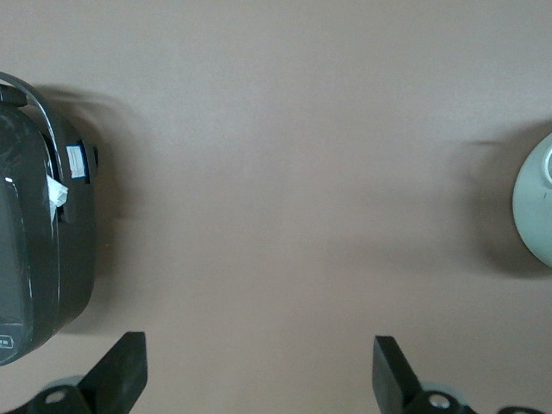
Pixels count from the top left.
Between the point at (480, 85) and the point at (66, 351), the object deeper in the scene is the point at (66, 351).
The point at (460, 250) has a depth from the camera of 62.1 centimeters.
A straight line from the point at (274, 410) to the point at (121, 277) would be 35.5 centimeters long.
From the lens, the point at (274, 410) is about 68.1 centimeters away.
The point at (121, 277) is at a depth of 65.8 centimeters.
